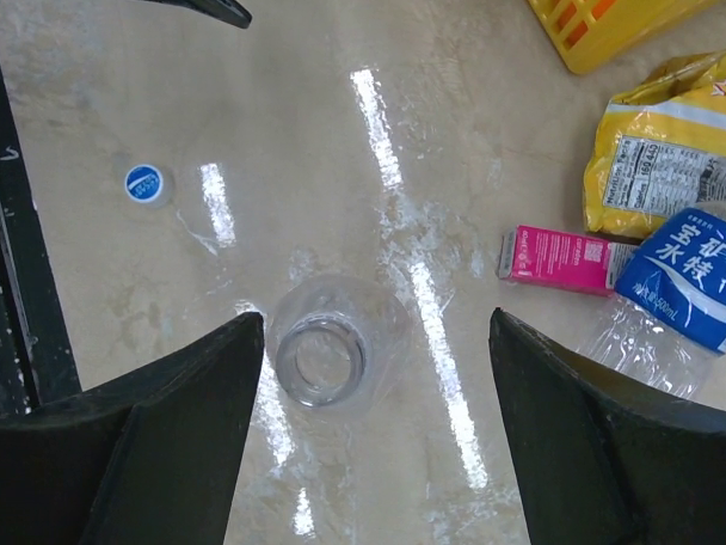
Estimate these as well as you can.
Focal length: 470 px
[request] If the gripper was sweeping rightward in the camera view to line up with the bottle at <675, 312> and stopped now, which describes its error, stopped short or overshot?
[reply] Stopped short.
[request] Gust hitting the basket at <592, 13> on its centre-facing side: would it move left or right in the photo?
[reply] Right.
